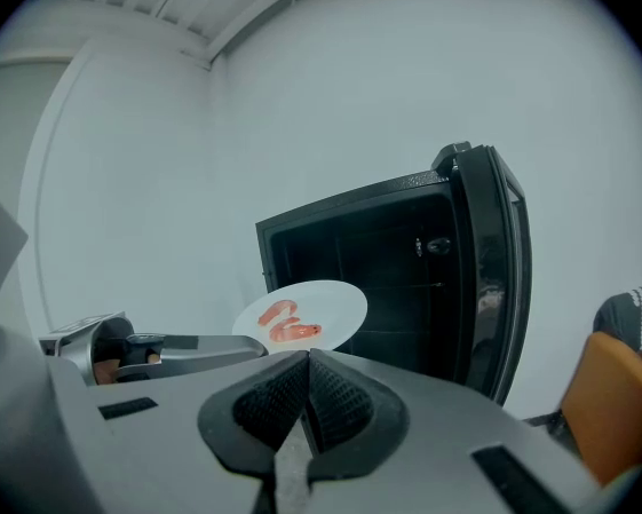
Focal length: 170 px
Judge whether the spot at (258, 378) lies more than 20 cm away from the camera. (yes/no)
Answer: No
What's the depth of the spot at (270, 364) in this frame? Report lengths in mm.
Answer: About 77 mm from the camera.
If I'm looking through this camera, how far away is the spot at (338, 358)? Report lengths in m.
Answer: The spot at (338, 358) sits about 0.087 m away.
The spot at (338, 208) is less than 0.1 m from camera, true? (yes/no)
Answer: No
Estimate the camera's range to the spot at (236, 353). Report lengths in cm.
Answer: The camera is 10.5 cm from the spot at (236, 353).
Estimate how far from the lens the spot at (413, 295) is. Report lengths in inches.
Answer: Close to 19.9 in.
